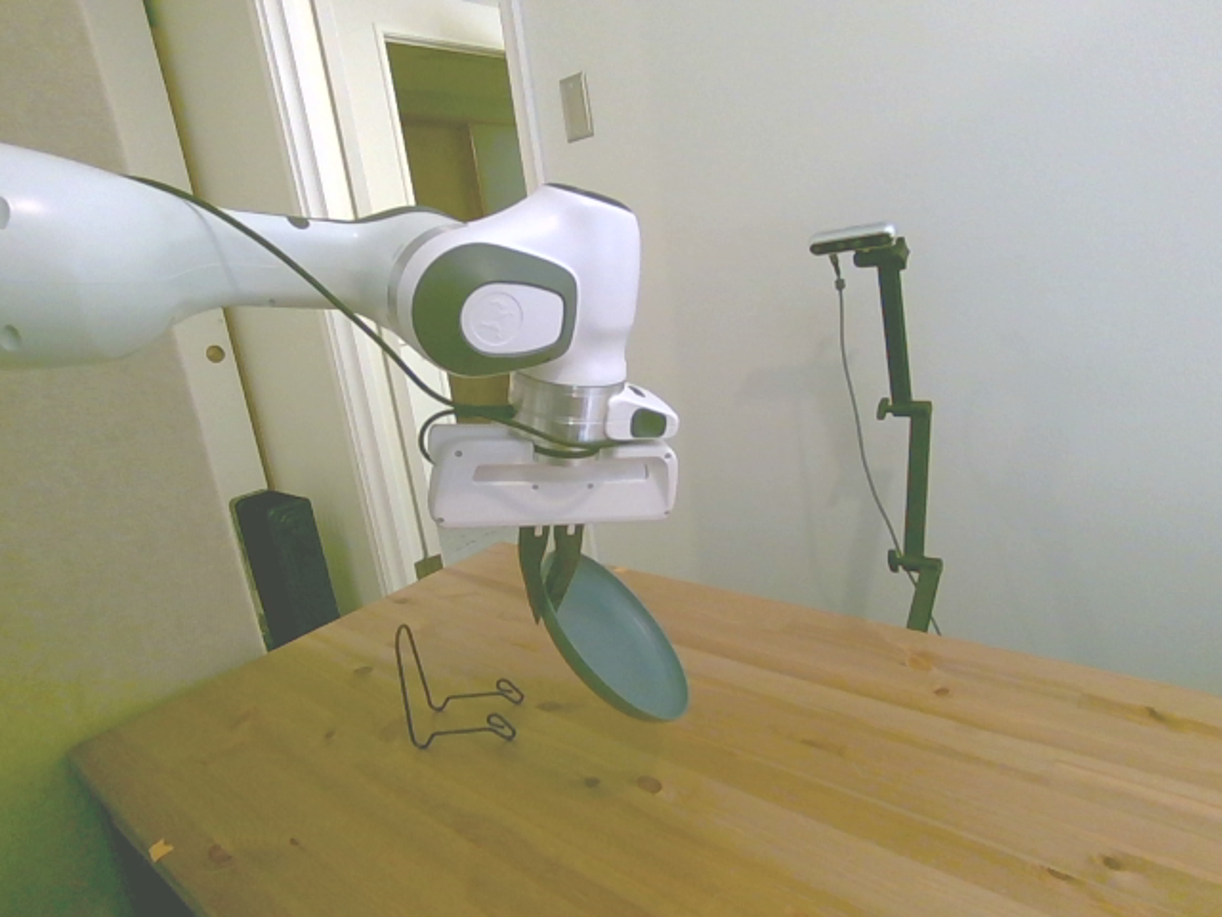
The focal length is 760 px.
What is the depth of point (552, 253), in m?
0.488
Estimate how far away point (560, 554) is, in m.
0.620
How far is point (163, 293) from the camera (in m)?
0.407
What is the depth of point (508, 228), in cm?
47.8
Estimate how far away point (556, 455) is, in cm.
56.4
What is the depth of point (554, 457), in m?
0.564
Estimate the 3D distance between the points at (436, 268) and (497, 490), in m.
0.184
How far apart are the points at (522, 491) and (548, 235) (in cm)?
19.4
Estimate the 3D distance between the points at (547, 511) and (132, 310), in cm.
30.6
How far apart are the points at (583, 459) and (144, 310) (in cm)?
29.4
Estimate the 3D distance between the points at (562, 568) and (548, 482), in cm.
8.4
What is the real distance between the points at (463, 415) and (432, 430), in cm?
2.5
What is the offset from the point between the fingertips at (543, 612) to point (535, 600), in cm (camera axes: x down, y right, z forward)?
-1.4, -0.5, -2.1
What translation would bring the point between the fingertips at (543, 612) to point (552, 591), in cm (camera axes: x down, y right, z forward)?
-2.1, 1.0, -1.9
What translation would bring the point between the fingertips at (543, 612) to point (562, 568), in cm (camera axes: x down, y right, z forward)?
-4.1, 1.8, -2.5
